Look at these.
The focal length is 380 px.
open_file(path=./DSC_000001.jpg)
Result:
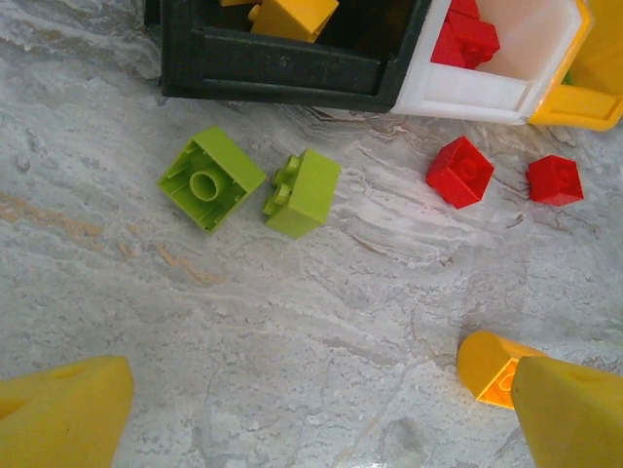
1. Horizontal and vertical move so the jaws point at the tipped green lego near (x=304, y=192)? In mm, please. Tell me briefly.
8 mm to the left and 15 mm up.
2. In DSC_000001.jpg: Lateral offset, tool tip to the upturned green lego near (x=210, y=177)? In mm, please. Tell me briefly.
Should be 47 mm to the left.
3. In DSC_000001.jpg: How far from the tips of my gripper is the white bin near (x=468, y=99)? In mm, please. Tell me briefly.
It's 203 mm.
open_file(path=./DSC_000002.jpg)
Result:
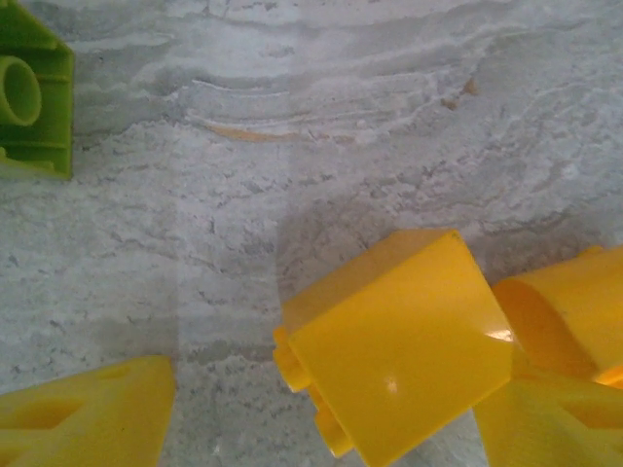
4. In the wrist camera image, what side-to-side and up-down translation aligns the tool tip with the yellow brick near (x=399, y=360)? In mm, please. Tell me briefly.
Jog 14 mm to the right and 20 mm up.
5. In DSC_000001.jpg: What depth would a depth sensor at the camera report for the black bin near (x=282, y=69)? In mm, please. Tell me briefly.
About 173 mm from the camera.
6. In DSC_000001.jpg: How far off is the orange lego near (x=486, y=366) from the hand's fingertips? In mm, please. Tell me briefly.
Around 149 mm to the orange lego near (x=486, y=366).
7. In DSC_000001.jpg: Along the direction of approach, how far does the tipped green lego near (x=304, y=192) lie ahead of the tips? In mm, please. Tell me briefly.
Estimated 92 mm.
